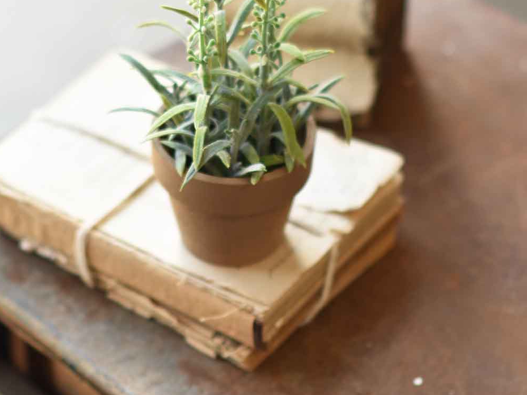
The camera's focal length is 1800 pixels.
Q: Tell me how far it is between the terracotta pot at x=232, y=208 and the worn book at x=143, y=226.
A: Around 3.0 inches.
